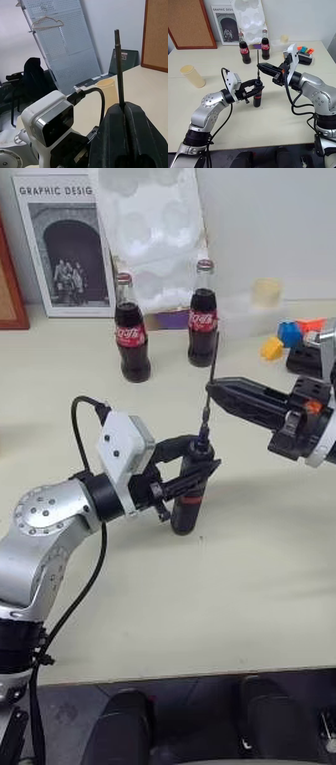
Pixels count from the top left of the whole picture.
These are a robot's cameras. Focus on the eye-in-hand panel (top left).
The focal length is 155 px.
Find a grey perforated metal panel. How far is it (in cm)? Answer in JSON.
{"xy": [61, 43], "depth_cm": 138.2}
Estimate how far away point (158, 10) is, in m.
0.66
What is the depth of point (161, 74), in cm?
68.1
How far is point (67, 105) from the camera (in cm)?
15.5
